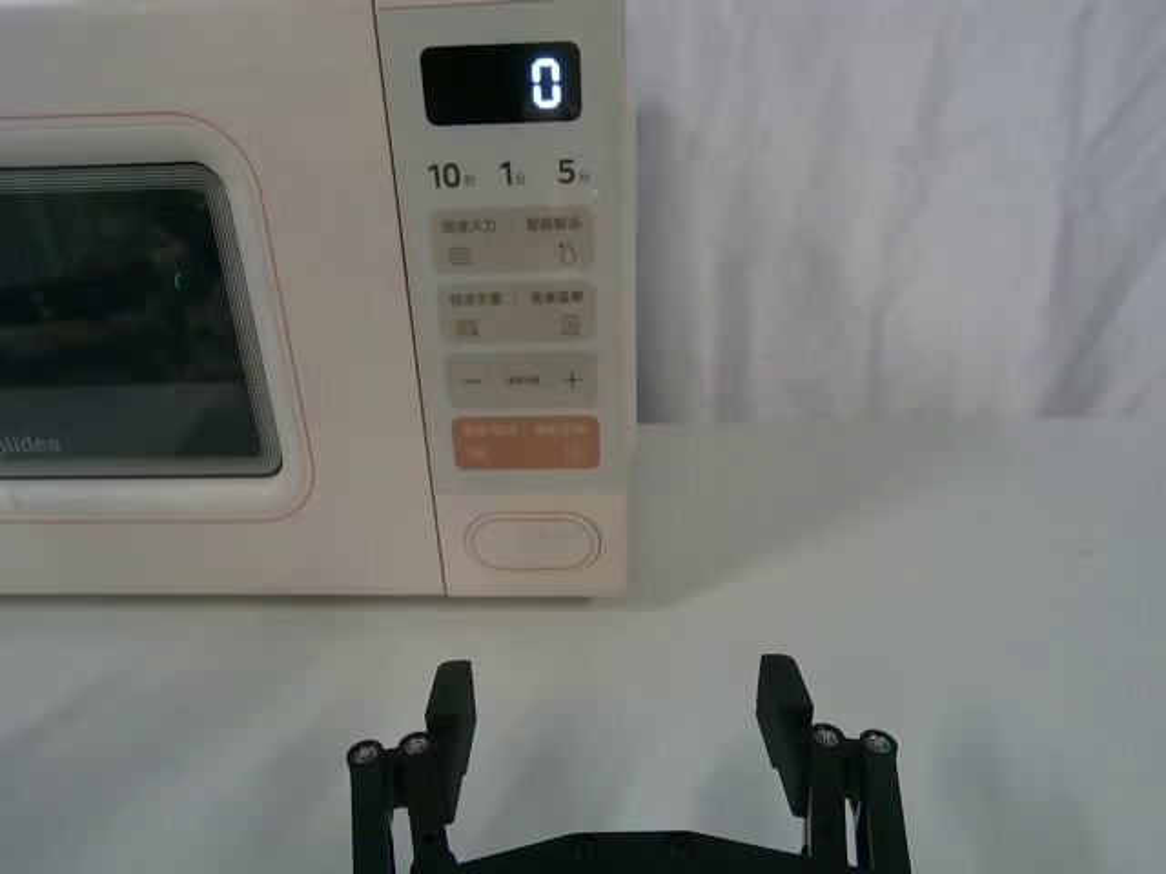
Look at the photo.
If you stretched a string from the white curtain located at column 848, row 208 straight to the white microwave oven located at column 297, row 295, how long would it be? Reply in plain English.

Measured point to point, the white curtain located at column 848, row 208 and the white microwave oven located at column 297, row 295 are 17.3 inches apart.

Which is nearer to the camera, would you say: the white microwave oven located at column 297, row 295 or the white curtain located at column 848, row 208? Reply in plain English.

Comparing the white microwave oven located at column 297, row 295 with the white curtain located at column 848, row 208, the nearer to the camera is the white microwave oven.

